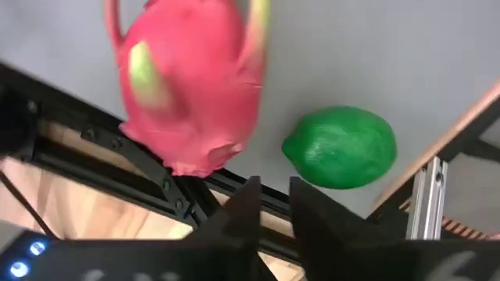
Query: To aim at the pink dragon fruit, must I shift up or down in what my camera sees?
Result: Up
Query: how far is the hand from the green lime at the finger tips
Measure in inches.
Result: About 3.2 inches
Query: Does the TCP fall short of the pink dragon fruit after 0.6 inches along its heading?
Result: Yes
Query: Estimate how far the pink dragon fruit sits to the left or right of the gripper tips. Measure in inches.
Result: 1.6 inches left
